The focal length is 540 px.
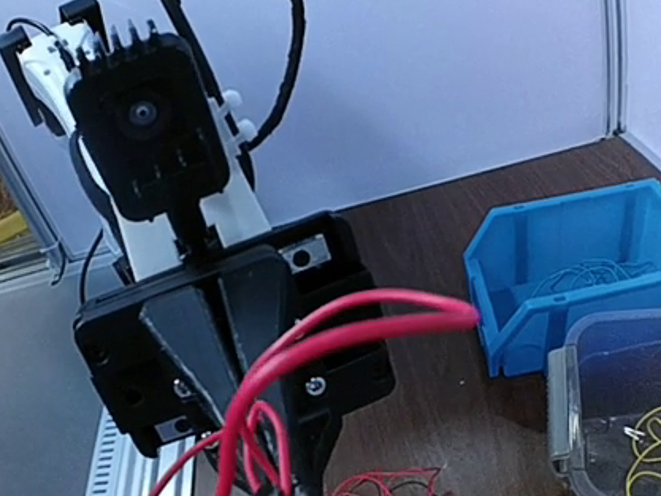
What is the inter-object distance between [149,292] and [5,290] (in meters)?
0.890

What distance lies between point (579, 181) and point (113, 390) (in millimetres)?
753

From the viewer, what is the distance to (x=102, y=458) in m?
0.543

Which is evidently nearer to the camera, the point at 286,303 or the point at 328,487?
the point at 286,303

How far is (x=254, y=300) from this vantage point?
0.490 feet

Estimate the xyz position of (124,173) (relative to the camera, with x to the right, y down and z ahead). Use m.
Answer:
(-0.057, -0.021, 0.141)

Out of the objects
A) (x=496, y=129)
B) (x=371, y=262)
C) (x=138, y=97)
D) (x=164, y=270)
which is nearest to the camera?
(x=138, y=97)

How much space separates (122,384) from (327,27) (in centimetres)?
65.3

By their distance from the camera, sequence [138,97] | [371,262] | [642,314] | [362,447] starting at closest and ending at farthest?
[138,97] → [642,314] → [362,447] → [371,262]

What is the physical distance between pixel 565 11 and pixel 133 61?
0.809 m

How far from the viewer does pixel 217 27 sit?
0.693 meters

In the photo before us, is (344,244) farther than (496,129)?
No

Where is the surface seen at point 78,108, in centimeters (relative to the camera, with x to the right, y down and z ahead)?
(-6.5, -3.6, 12.6)

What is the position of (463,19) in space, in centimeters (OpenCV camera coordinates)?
(20.2, -33.2, 72.9)

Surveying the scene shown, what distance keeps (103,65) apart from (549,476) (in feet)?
1.553

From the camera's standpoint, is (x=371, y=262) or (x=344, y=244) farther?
(x=371, y=262)

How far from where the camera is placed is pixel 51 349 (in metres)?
0.712

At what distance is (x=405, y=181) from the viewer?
0.875 meters

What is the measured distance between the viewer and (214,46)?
70.9 cm

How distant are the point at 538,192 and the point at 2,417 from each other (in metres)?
0.827

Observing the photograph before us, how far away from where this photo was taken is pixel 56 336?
2.399 ft

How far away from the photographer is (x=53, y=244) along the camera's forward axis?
0.859 meters

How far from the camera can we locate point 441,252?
27.74 inches
